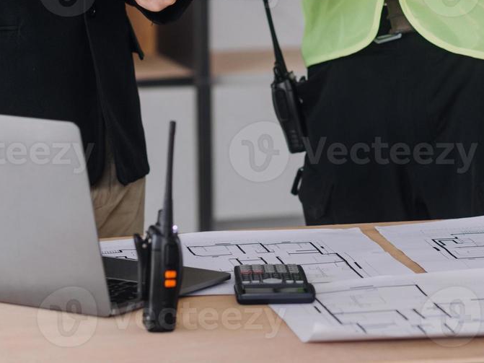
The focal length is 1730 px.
The camera sees the black calculator at a depth of 1.98 m.
